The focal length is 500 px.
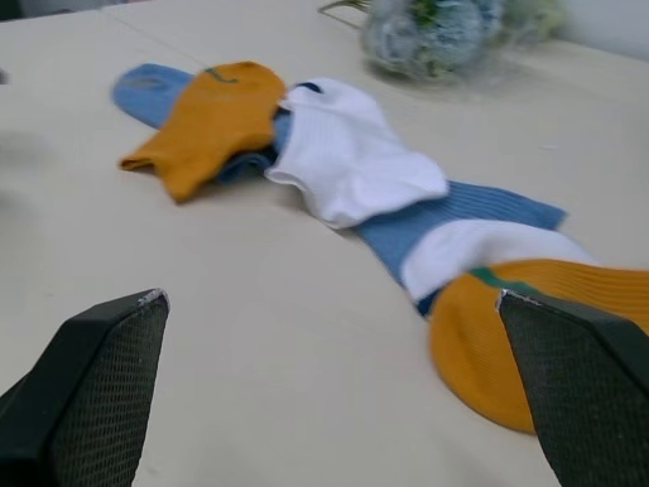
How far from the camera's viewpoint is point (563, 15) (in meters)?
0.579

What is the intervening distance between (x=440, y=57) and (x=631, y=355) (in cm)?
39.7

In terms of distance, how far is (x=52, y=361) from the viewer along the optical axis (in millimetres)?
64

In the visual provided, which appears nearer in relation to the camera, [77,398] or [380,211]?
[77,398]

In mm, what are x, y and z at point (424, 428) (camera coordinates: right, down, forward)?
(35, 65, 173)

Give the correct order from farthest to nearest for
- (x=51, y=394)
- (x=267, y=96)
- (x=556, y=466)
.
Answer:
(x=267, y=96) → (x=556, y=466) → (x=51, y=394)

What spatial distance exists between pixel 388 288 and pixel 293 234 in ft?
0.197

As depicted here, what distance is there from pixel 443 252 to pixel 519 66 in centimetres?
34.8

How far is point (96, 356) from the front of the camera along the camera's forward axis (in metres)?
0.066

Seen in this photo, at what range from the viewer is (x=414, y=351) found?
20.2cm

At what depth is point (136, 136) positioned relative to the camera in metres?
0.335

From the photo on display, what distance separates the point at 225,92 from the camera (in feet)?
1.252

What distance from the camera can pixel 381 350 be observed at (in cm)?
20.1

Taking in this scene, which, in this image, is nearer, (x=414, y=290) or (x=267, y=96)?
(x=414, y=290)

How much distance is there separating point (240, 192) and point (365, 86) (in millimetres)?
198

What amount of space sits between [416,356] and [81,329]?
0.498ft

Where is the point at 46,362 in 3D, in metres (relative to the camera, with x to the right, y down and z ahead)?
(-0.038, 0.016, 0.064)

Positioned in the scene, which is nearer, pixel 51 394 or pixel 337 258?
pixel 51 394

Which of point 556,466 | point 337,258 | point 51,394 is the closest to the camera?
point 51,394

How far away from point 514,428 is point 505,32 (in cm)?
40.3

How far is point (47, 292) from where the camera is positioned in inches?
8.16

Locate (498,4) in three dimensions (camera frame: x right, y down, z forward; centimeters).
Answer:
(14.7, -20.3, 42.9)

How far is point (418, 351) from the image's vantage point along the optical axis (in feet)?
0.662
